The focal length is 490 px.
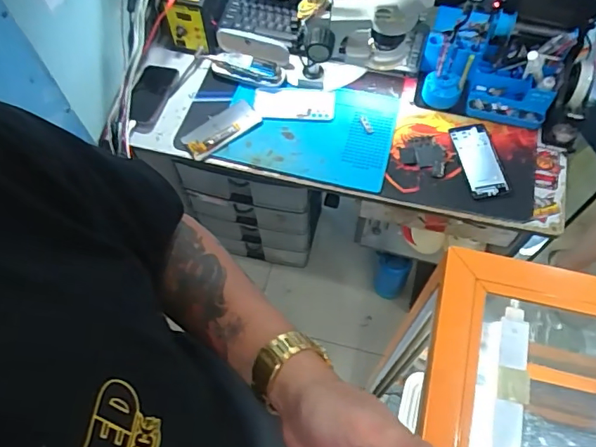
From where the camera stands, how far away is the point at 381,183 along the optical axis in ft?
3.017

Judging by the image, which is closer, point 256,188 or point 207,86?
point 207,86

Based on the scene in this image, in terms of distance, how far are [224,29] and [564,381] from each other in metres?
0.866

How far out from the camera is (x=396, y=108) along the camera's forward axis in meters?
0.994

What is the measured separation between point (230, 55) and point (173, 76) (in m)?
0.127

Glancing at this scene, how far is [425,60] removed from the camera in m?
0.978

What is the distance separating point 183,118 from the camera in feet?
3.287

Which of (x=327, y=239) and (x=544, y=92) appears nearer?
(x=544, y=92)

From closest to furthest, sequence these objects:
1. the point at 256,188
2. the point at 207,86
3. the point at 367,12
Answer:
1. the point at 367,12
2. the point at 207,86
3. the point at 256,188

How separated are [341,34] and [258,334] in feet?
2.278

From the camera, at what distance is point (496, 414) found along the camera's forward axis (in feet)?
1.259

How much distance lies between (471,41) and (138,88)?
0.697 meters

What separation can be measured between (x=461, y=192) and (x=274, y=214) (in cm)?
53.5

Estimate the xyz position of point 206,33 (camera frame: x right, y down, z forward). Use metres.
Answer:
(-0.189, -0.391, 1.008)

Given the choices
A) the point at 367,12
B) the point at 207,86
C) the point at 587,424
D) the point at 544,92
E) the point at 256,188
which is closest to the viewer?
the point at 587,424

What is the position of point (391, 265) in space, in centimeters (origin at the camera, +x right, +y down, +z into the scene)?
(25.0, 11.1, 130.5)

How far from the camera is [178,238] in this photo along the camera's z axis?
16.92 inches

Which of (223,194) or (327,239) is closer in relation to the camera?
(223,194)

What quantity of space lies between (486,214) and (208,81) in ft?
2.008

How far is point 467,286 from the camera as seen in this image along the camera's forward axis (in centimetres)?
42.1

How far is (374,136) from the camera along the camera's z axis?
0.966 meters

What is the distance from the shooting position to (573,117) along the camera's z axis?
2.906 feet

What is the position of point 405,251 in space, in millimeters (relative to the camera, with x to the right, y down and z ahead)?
(261, 67, 1192)
